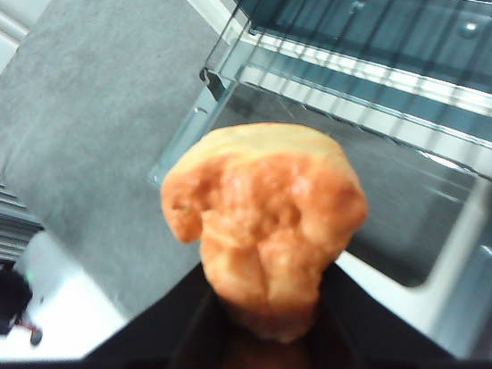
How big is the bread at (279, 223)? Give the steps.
Physical size ≈ 4.5 cm
Edges: (215, 129), (319, 281)
Size in pixels = √((319 - 215)² + (281 - 129)²) = 184 px
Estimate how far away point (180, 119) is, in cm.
45.7
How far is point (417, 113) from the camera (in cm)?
30.8
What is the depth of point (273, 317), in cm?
8.5
